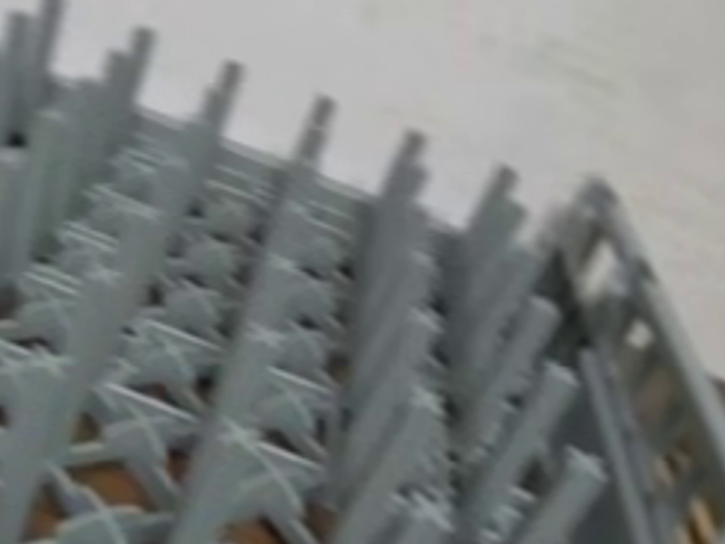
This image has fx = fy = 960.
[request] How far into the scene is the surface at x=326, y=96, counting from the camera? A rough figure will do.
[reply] Around 59 cm.
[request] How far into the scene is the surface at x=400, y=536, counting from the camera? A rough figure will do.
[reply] Around 25 cm.
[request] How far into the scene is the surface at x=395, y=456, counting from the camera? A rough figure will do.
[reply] Around 31 cm.
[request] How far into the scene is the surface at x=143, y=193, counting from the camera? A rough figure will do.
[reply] Around 53 cm.
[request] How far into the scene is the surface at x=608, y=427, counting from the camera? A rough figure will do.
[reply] Around 42 cm.
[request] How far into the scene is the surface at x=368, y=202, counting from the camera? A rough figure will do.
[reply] Around 60 cm.
